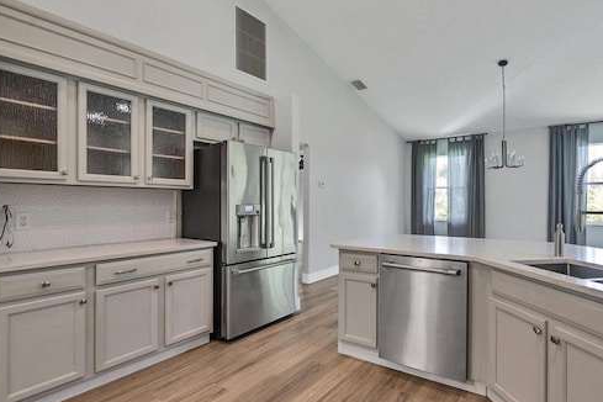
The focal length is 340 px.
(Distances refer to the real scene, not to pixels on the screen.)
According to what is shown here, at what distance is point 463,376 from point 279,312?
190 cm

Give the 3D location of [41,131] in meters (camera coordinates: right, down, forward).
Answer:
(-1.68, -0.46, 2.44)

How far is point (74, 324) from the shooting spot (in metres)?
2.28

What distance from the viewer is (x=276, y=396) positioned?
2.19 meters

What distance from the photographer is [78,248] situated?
2.71 metres

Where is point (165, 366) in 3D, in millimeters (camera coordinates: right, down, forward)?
(-997, 1244, 2696)

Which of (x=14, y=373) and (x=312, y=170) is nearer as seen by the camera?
(x=14, y=373)

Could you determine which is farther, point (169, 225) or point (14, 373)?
point (169, 225)

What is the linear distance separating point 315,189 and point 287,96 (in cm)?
154

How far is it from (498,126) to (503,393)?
237 inches

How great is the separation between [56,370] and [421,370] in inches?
89.2

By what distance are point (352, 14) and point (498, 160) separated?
264cm

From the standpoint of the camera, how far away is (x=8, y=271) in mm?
2055

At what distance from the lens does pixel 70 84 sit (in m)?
2.58

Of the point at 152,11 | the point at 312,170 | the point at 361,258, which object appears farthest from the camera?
the point at 312,170

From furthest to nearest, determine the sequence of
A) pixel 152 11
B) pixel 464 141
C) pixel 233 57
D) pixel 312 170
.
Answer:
pixel 464 141, pixel 312 170, pixel 233 57, pixel 152 11

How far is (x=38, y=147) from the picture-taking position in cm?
243

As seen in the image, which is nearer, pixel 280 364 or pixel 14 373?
pixel 14 373

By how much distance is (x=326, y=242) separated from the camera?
209 inches

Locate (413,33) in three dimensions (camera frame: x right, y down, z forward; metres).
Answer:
(1.38, -2.04, 4.04)

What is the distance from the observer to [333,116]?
5.46 metres

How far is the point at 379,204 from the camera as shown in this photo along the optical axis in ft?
22.4

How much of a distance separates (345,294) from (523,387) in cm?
130
